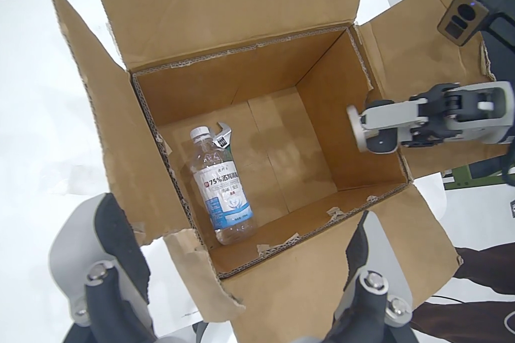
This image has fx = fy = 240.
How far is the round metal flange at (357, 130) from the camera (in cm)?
28.0
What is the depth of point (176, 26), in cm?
22.9
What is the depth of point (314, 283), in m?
0.25
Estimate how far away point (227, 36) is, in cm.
25.5
